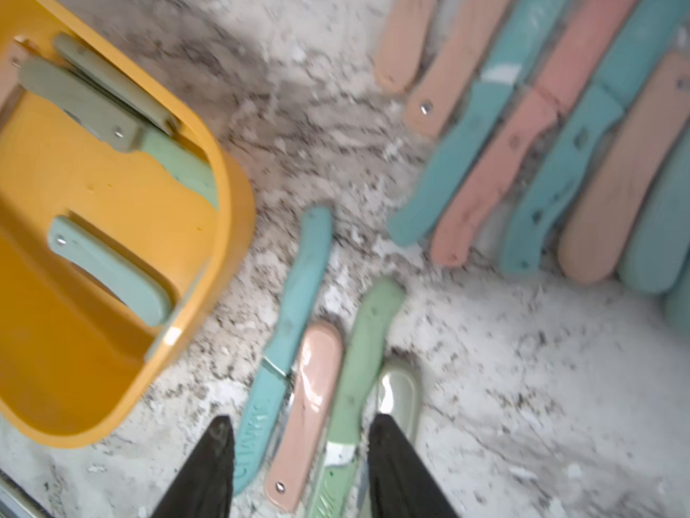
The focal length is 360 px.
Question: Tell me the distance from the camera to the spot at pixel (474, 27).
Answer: About 17.6 cm

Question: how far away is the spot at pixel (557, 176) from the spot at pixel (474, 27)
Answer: About 7.6 cm

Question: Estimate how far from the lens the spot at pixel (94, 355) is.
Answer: About 19.5 cm

